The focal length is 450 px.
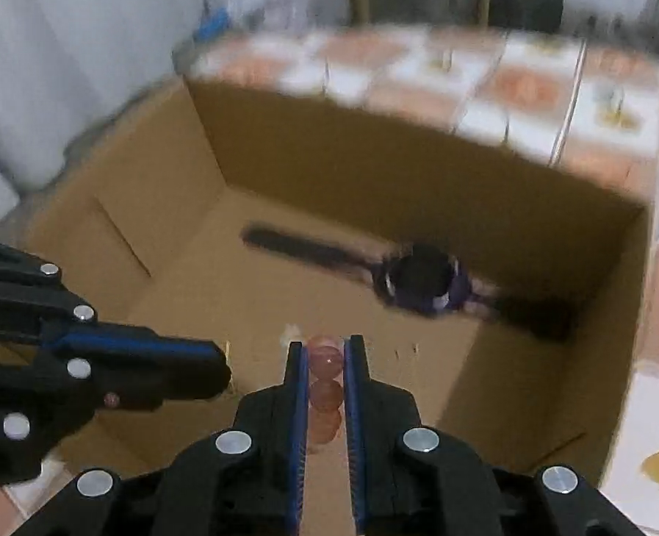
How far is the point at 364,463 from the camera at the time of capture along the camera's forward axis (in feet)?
0.274

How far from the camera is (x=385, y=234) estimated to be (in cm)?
30.5

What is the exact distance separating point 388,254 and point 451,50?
11.83 inches

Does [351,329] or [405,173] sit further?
[351,329]

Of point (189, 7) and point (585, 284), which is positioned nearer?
point (585, 284)

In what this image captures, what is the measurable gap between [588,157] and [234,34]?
1431 mm

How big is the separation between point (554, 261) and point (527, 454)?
0.112 m

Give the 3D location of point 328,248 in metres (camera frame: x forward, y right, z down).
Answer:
(0.318, -0.001, -0.013)

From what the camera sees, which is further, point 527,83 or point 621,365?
point 527,83

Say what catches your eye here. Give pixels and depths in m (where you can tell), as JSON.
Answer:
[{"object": "dark wristwatch", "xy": [422, 281], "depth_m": 0.282}, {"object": "pink bead bracelet", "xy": [325, 384]}, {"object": "open cardboard box", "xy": [400, 156], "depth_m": 0.241}]

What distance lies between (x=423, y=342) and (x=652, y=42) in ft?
5.373

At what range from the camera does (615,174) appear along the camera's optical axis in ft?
1.050

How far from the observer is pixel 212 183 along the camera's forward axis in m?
0.353

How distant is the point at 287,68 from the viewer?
1.529ft

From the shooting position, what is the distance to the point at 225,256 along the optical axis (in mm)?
335

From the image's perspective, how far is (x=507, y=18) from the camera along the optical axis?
1117 millimetres

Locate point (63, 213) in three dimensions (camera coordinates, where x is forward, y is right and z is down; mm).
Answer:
(240, -162, -31)

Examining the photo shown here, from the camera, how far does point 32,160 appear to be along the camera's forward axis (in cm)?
108.9
